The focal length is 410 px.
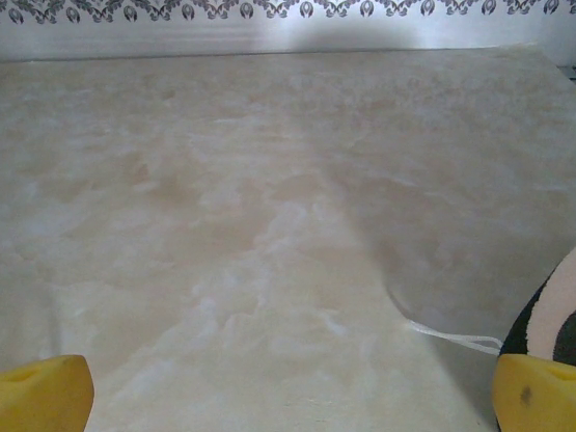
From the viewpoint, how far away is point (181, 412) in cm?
17.1

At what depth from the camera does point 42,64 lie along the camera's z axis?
429 mm

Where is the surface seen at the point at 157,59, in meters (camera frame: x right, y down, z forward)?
(-0.137, -0.164, 0.429)

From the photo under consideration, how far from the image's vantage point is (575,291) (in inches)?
4.92

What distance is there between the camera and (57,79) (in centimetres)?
40.5

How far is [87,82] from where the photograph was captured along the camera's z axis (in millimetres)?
397

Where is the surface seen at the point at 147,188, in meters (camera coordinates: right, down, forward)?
(-0.095, -0.019, 0.279)

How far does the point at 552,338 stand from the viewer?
0.119 metres

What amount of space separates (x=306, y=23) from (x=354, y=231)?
0.269 m

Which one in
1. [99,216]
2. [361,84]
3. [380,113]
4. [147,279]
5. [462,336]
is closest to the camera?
[462,336]

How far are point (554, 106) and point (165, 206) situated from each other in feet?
1.064

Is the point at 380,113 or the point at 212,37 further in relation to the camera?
the point at 212,37

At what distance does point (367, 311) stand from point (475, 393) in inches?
2.32

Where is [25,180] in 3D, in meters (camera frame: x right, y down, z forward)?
(-0.187, -0.026, 0.290)

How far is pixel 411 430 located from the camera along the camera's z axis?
0.163 meters

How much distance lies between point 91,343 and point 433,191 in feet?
0.714

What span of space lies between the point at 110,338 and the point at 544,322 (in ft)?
0.604

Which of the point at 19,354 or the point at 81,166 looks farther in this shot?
the point at 81,166

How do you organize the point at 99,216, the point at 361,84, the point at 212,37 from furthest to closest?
1. the point at 212,37
2. the point at 361,84
3. the point at 99,216

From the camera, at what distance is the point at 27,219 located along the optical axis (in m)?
0.261

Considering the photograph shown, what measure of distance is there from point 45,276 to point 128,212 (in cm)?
6.1

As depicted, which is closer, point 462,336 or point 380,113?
point 462,336

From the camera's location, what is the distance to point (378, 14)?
40.8 centimetres
